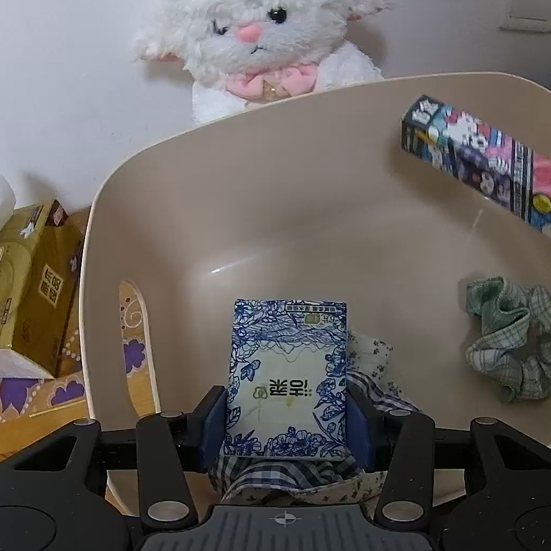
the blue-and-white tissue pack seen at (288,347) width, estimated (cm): 3.9
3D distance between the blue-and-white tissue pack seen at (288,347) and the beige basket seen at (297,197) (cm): 15.5
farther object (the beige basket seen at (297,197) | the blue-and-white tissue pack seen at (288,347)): beige basket
